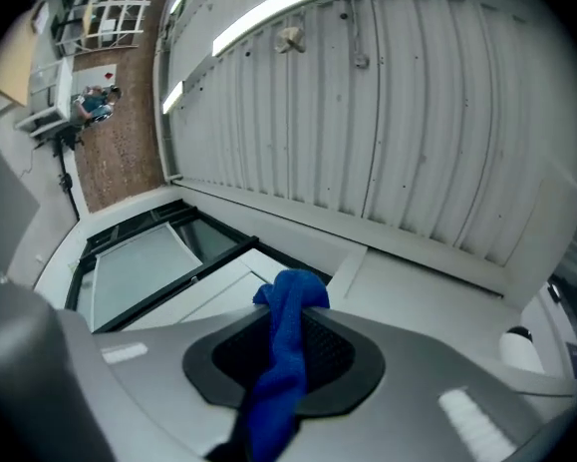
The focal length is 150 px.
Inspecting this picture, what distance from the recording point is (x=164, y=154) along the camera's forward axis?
2.914 metres

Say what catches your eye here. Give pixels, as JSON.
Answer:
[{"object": "cloth", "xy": [286, 370]}]

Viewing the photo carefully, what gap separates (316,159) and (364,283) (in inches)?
38.65

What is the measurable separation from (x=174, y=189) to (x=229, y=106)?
224.1cm

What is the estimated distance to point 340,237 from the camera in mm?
1050

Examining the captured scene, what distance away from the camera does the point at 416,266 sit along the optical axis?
787 mm

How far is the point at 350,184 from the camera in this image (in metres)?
1.079

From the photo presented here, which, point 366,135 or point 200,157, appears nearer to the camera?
point 366,135

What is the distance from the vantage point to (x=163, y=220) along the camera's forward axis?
201.1cm

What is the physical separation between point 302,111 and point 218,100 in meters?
1.380

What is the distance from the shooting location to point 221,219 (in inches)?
75.79

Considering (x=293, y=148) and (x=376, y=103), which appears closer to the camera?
(x=376, y=103)

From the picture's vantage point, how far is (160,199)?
2542mm

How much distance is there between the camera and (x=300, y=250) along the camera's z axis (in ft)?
4.071

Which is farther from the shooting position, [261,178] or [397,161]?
[261,178]

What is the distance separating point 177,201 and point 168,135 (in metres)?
1.872

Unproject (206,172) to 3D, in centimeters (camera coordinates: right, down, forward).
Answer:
(-143.6, -104.1, 236.4)

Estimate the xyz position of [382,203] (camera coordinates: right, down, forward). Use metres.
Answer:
(0.679, -0.203, 0.984)
